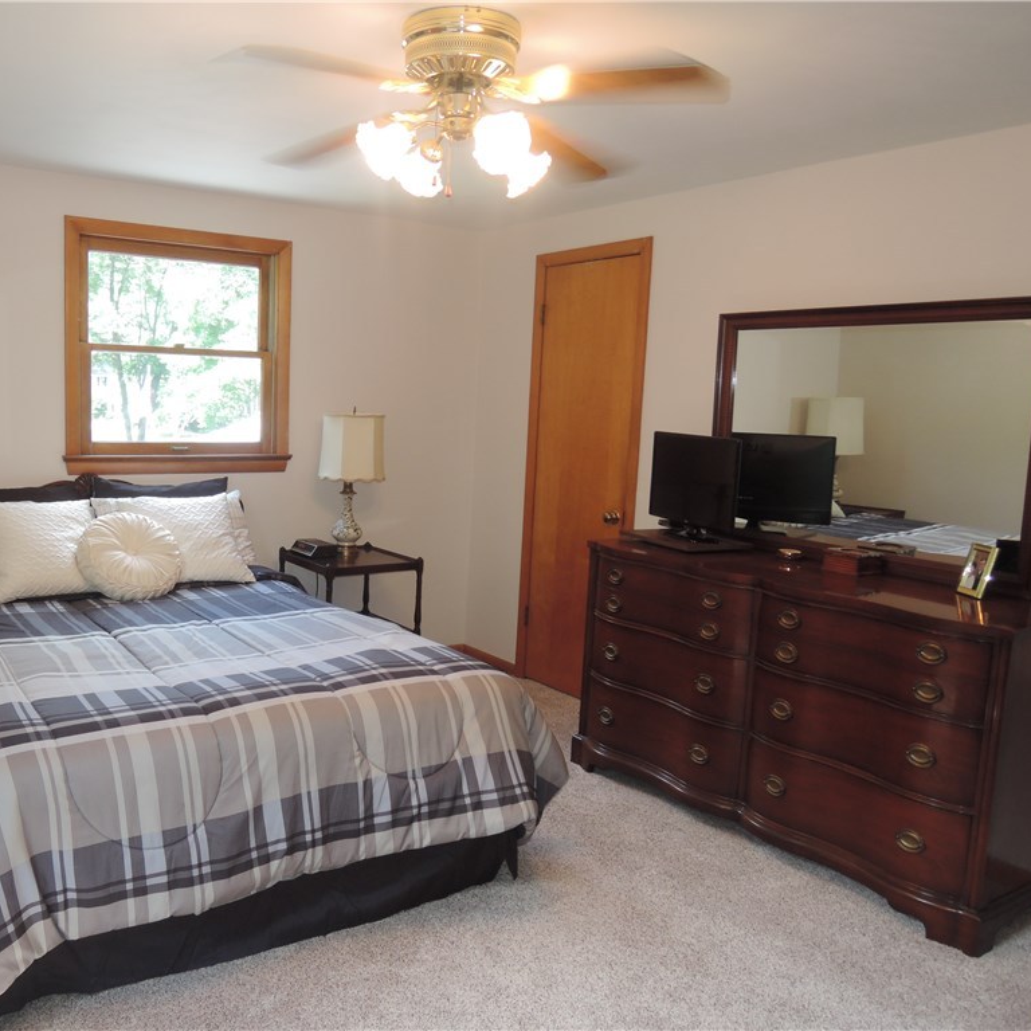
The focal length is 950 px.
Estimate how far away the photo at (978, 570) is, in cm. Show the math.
Edges: (993, 543), (974, 599)
Real size ≈ 17.6 cm
Size in the image = sqrt((993 - 974)^2 + (599 - 543)^2) = 59 px
Depth = focal length * real size / size in the image = 950 * 17.6 / 59 = 283.4 cm
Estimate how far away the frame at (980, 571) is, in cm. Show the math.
Edges: (993, 542), (974, 599)
Real size ≈ 17.7 cm
Size in the image = sqrt((993 - 974)^2 + (599 - 542)^2) = 60 px
Depth = focal length * real size / size in the image = 950 * 17.7 / 60 = 280.2 cm
